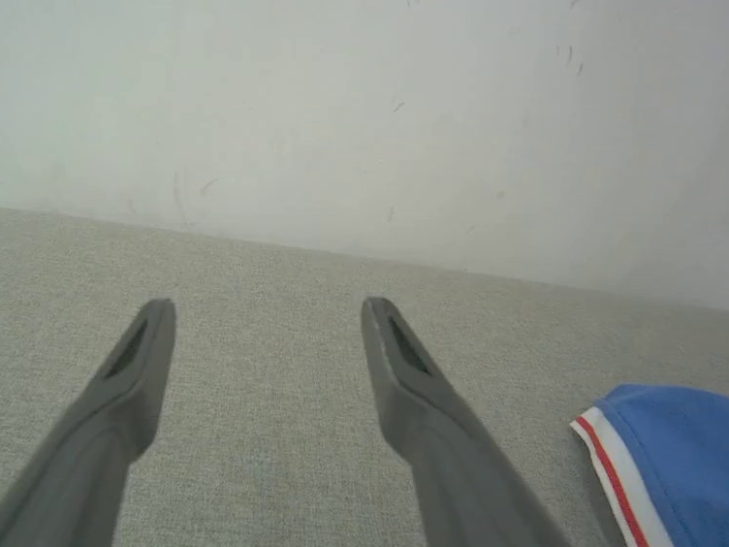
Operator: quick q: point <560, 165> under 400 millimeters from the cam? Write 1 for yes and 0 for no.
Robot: 0
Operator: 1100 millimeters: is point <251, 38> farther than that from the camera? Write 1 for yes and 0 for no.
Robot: 0
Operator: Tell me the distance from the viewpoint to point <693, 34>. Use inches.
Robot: about 21.1 inches
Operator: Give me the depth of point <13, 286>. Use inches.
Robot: about 11.9 inches
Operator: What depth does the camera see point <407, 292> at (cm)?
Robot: about 42.7 centimeters
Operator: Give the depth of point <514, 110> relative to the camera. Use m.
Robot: about 0.553 meters
